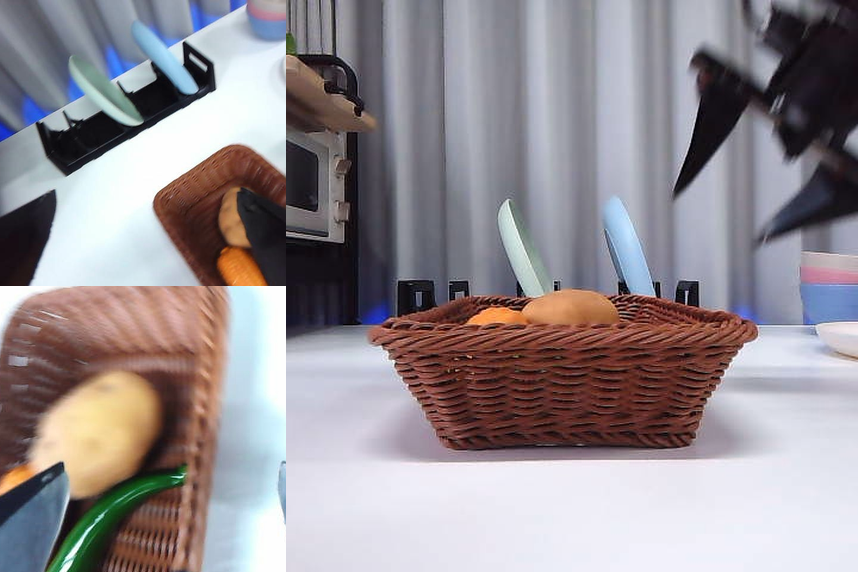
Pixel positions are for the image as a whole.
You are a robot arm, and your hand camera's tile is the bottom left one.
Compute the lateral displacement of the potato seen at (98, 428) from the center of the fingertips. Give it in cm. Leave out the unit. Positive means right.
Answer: -4.6
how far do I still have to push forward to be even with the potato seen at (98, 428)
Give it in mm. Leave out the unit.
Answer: 101
